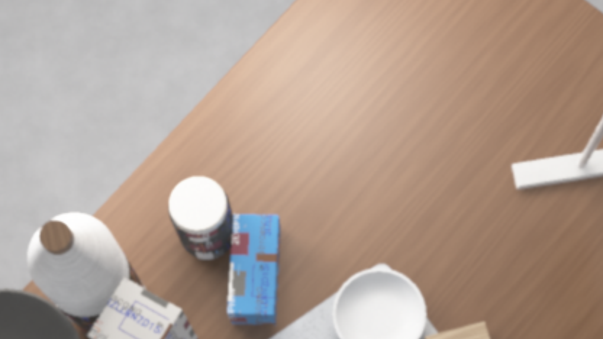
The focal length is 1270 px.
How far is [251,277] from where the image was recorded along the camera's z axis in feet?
4.660

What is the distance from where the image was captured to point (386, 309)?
4.771 ft

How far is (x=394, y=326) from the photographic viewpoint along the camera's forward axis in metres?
1.447

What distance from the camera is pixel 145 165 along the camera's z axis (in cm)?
152.5

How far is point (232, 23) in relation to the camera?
2478mm

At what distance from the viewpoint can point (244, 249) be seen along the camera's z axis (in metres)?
1.431

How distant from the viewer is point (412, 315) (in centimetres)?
144.6

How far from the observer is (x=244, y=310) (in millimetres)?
1408
